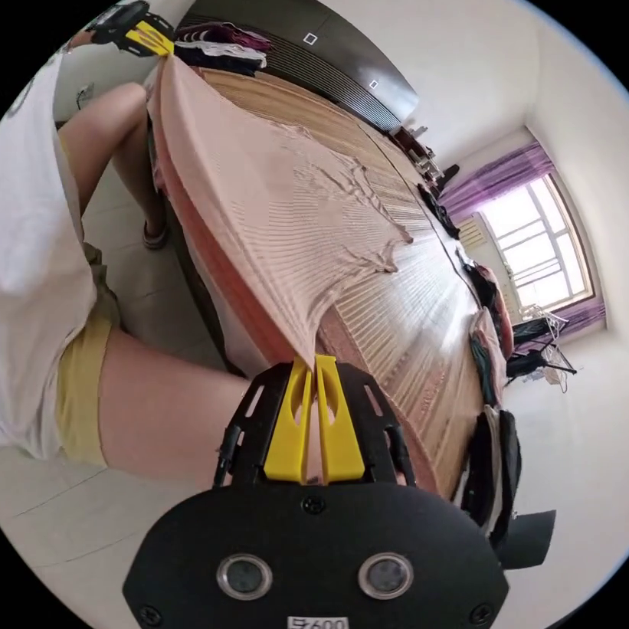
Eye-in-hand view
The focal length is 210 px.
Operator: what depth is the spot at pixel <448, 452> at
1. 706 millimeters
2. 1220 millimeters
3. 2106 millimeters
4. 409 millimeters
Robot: 4
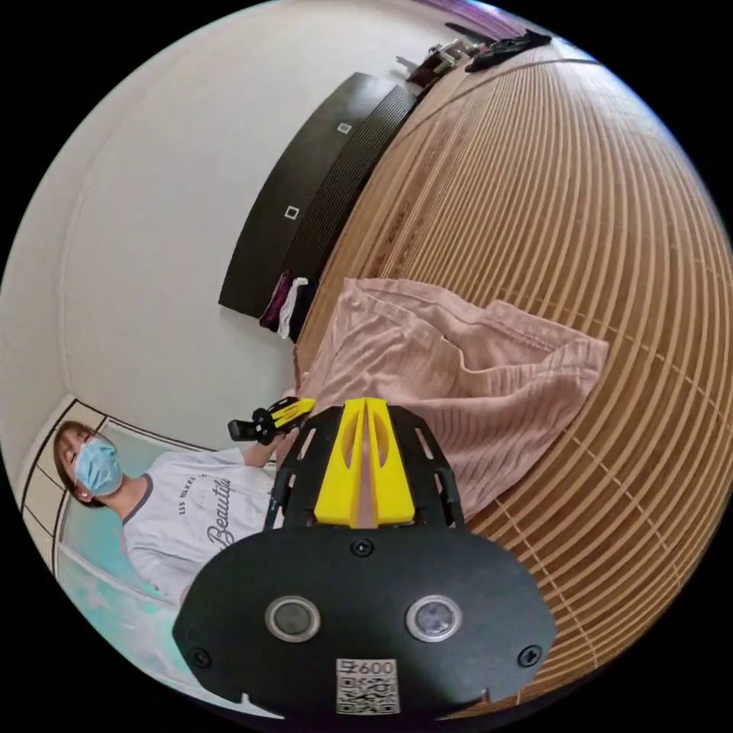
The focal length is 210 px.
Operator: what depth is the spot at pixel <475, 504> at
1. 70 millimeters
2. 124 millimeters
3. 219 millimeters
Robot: 2
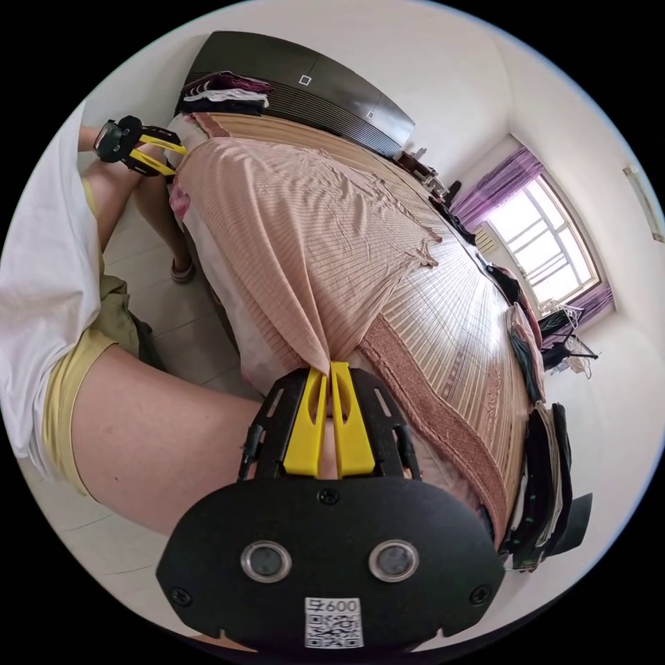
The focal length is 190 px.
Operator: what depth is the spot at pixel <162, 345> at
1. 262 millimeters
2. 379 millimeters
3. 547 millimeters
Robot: 3
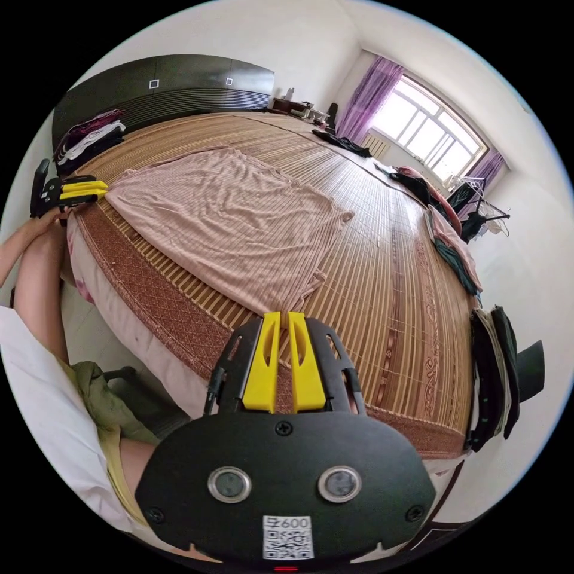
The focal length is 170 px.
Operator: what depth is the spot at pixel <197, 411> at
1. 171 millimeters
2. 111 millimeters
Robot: 1
